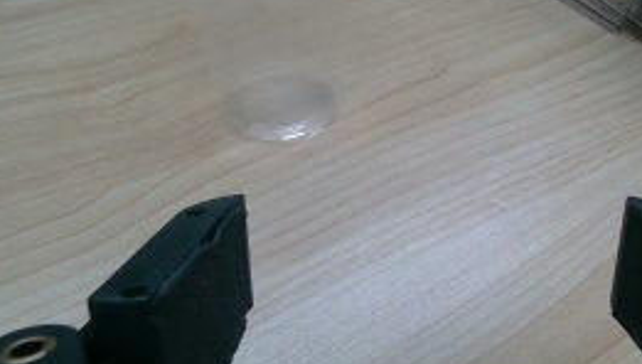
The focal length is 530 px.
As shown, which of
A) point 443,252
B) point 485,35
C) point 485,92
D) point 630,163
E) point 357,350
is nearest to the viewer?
point 357,350

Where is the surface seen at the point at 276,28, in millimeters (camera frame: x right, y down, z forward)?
(-14, -50, 179)

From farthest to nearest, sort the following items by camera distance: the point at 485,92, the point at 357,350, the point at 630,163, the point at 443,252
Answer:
the point at 485,92 → the point at 630,163 → the point at 443,252 → the point at 357,350

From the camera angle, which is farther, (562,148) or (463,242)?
(562,148)

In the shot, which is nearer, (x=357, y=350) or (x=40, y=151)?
(x=357, y=350)

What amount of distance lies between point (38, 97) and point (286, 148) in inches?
4.24

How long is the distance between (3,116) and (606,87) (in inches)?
10.34

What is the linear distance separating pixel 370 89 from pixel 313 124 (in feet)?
0.127

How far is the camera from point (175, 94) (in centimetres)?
23.6

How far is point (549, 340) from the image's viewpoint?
15.5cm

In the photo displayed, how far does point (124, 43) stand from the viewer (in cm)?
26.3

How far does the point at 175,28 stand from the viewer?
272mm

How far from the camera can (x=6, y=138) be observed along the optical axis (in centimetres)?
21.7

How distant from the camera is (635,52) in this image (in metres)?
0.262

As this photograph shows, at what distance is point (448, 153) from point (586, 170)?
0.184ft

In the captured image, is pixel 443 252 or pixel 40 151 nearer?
pixel 443 252

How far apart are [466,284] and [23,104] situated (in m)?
0.190

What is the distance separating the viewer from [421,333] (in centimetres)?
15.8

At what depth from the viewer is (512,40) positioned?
0.269m

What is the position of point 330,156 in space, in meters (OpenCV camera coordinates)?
(0.004, -0.010, 0.210)

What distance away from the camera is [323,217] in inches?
7.44

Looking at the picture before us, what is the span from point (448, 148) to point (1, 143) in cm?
17.3

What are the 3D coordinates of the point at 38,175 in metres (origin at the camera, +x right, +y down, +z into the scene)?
(-0.101, -0.002, 0.204)
